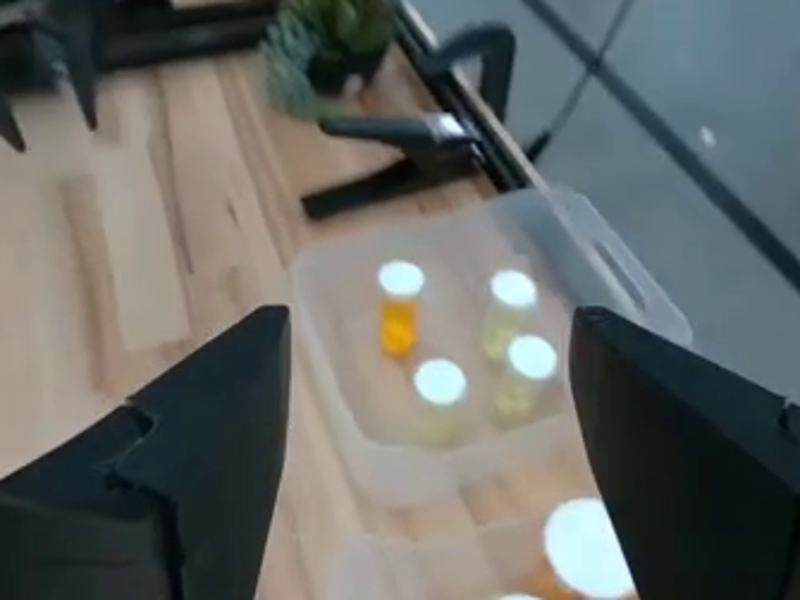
Q1. Robot, how far forward along the gripper's pointing direction is the bottle seen at (402,278) from your fingertips? Report lengths in centimeters. Reply in plain English.
A1. 31.4cm from the fingertips.

